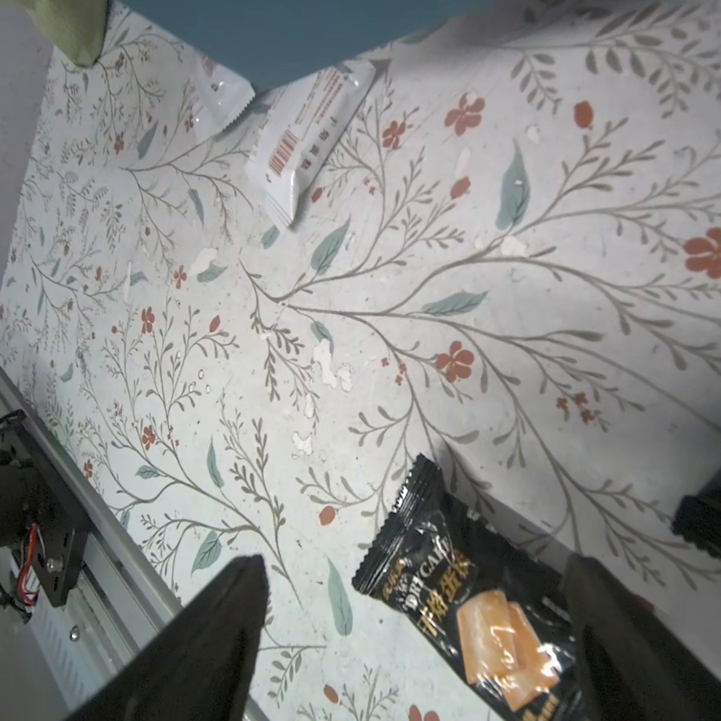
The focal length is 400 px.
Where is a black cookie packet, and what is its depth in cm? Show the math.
Position in the image: (480, 596)
Edges: (441, 654), (529, 556)
Span in pixels = sqrt((529 - 441)**2 + (654 - 556)**2) = 132 px
Actual span ~ 4.3 cm
Distance = focal length * actual span / span in pixels = 400 * 4.3 / 132 = 13.0 cm
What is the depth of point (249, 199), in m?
0.24
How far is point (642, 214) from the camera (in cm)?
13.1
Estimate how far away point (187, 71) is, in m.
0.29
